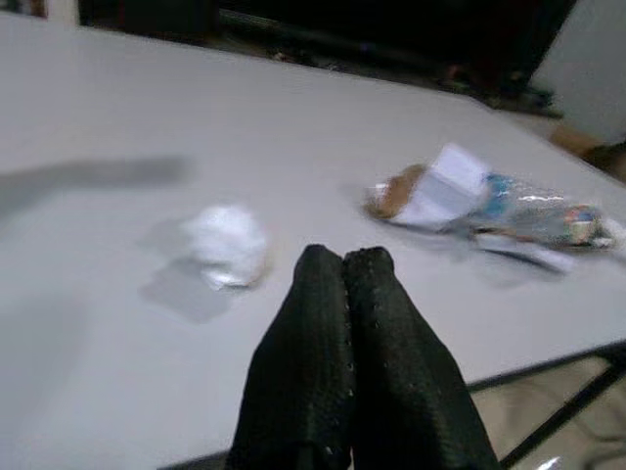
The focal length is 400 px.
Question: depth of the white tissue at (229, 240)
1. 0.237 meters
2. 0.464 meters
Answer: 1. 0.237 meters

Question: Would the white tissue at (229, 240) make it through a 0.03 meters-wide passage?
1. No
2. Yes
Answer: 1. No

